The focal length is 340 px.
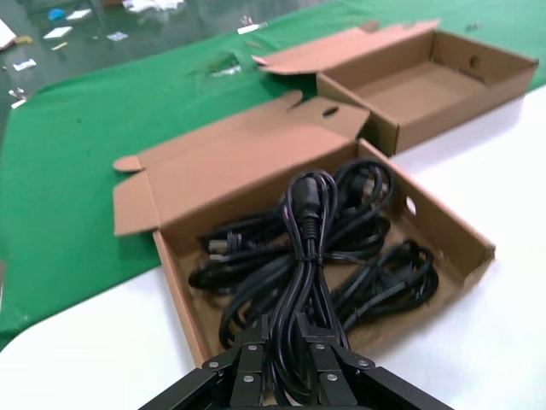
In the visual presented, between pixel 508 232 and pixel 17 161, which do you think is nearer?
pixel 508 232

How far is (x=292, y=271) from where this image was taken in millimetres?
290

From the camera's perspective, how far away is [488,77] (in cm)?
50.9

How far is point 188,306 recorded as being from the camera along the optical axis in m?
0.290

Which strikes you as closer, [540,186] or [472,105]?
[540,186]

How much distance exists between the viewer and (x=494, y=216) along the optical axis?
35.1cm

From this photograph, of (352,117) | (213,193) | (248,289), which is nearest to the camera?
(248,289)

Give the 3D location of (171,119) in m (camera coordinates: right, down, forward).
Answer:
(-0.169, -0.144, 0.571)

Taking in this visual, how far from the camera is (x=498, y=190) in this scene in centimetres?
37.3

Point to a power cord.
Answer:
(307, 213)

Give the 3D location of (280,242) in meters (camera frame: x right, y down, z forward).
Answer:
(0.010, 0.041, 0.357)

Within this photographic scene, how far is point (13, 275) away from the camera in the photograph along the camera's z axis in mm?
387

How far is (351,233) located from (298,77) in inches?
15.33

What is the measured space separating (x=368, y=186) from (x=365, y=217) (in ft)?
0.139

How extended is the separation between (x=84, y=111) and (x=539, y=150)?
727 millimetres

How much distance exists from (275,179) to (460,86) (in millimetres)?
369

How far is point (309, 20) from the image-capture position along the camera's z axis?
80.3 centimetres

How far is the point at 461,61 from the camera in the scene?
1.781ft
